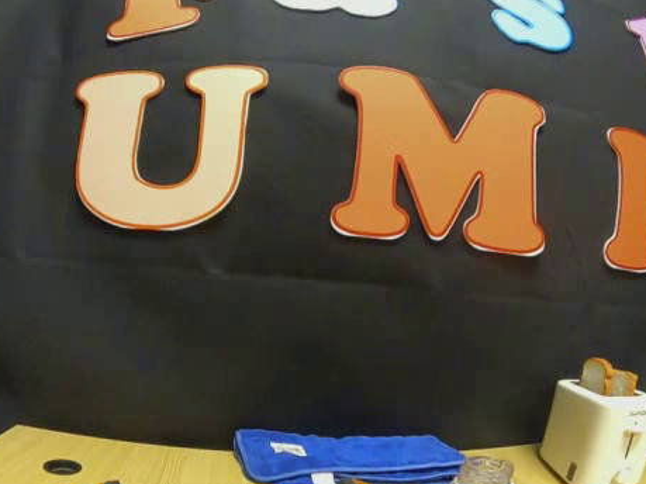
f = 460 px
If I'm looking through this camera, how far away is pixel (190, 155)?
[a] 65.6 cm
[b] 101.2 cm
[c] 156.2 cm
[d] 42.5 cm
[a]
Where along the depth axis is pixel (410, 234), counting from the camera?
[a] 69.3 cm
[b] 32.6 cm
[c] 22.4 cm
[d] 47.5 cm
[a]
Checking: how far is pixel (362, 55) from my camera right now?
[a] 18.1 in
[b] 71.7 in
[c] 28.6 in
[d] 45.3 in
[c]
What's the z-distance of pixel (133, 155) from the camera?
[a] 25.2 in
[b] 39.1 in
[a]
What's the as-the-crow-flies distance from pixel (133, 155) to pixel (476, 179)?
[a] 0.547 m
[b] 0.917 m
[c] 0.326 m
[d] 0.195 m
[a]
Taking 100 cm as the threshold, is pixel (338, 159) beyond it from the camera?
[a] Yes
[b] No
[b]
